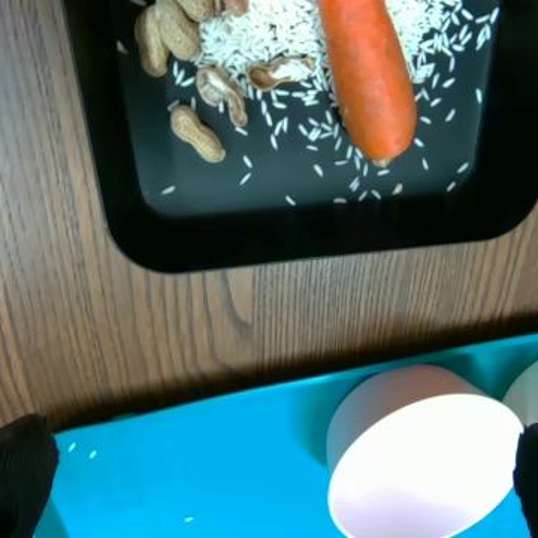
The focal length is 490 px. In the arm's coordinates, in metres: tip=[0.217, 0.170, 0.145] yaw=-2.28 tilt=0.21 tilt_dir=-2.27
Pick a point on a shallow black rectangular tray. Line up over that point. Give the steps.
Shallow black rectangular tray: at (230, 224)
Spot straight below the gripper: (217, 204)
Error right in the picture ≈ 0.005 m
Error up in the picture ≈ -0.009 m
Picture right, in the arm's axes = (cos(yaw), sin(yaw)) = (cos(-2.28), sin(-2.28)) = (-0.651, -0.759)
Picture up, in the arm's axes = (-sin(yaw), cos(yaw)) = (0.759, -0.651)
Move = error right · picture right + error up · picture up = 0.005 · (-0.651, -0.759) + (-0.009) · (0.759, -0.651) = (-0.010, 0.002) m
Goal = tip + move = (0.217, 0.170) + (-0.010, 0.002) = (0.207, 0.172) m
Length of the move = √((-0.010)² + 0.002²) = 0.010 m
Already lined up (within 0.02 m)? 0.010 < 0.02, so yes
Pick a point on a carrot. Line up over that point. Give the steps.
Carrot: at (369, 69)
Spot straight below the gripper: (217, 204)
Error right in the picture ≈ 0.059 m
Error up in the picture ≈ 0.061 m
Picture right, in the arm's axes = (cos(yaw), sin(yaw)) = (cos(-2.28), sin(-2.28)) = (-0.651, -0.759)
Picture up, in the arm's axes = (-sin(yaw), cos(yaw)) = (0.759, -0.651)
Move = error right · picture right + error up · picture up = 0.059 · (-0.651, -0.759) + 0.061 · (0.759, -0.651) = (0.008, -0.084) m
Goal = tip + move = (0.217, 0.170) + (0.008, -0.084) = (0.225, 0.086) m
Length of the move = √(0.008² + (-0.084)²) = 0.084 m
Already lined up (within 0.02 m)? 0.084 ≥ 0.02, so no
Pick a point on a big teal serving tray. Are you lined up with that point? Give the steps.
Big teal serving tray: at (203, 468)
Spot straight below the gripper: (217, 204)
Error right in the picture ≈ -0.018 m
Error up in the picture ≈ -0.171 m
Picture right, in the arm's axes = (cos(yaw), sin(yaw)) = (cos(-2.28), sin(-2.28)) = (-0.651, -0.759)
Picture up, in the arm's axes = (-sin(yaw), cos(yaw)) = (0.759, -0.651)
Move = error right · picture right + error up · picture up = -0.018 · (-0.651, -0.759) + (-0.171) · (0.759, -0.651) = (-0.118, 0.125) m
Goal = tip + move = (0.217, 0.170) + (-0.118, 0.125) = (0.099, 0.295) m
Length of the move = √((-0.118)² + 0.125²) = 0.172 m
Lined up (within 0.02 m)? 0.172 ≥ 0.02, so no
